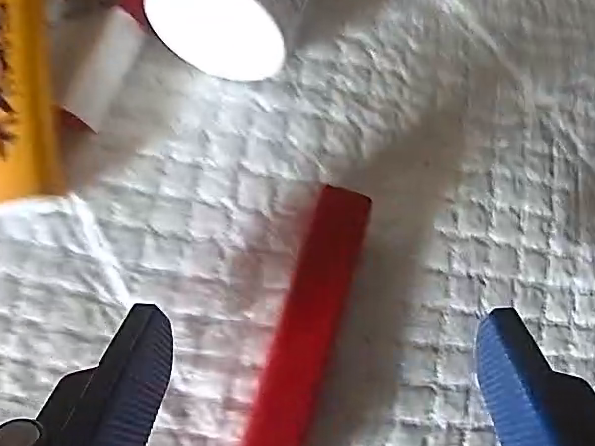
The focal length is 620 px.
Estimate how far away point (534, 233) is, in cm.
15.6
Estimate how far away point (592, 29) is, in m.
0.192
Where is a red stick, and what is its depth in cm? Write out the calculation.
Location: (300, 369)
Endpoints: (265, 361), (324, 378)
Apparent span = sqrt((324 - 265)**2 + (378 - 361)**2) = 61 px
Real span ~ 1.2 cm
Depth = focal length * real span / apparent span = 620 * 1.2 / 61 = 12.2 cm
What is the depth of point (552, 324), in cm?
14.7
